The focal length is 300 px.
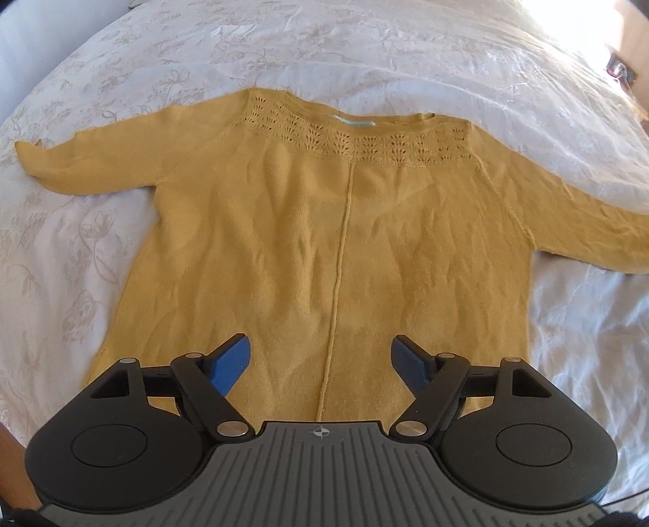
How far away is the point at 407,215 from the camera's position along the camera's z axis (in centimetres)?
27.6

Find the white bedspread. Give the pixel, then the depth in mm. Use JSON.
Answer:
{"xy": [364, 53], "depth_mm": 400}

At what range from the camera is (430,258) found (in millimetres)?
255

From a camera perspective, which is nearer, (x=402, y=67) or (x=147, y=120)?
(x=147, y=120)

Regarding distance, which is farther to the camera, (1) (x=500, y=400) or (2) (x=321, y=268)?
(2) (x=321, y=268)

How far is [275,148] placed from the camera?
0.305 metres

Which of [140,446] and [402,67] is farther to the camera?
[402,67]

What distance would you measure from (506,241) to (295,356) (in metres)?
0.234

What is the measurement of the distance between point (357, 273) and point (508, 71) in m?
0.573

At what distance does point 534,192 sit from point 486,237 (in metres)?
0.122

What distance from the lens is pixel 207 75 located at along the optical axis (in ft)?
1.206

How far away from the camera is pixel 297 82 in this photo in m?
0.358

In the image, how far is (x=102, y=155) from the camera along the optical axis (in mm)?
306

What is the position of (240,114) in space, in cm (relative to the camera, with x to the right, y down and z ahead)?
(-10.1, -19.4, 32.9)

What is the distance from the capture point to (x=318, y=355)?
0.732 ft

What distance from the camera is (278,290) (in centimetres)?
23.9

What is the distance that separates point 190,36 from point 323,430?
70.6cm

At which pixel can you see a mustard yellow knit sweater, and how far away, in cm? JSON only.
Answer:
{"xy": [325, 243], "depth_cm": 25.8}

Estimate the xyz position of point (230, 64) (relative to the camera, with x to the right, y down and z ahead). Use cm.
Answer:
(-14.5, -32.6, 38.0)
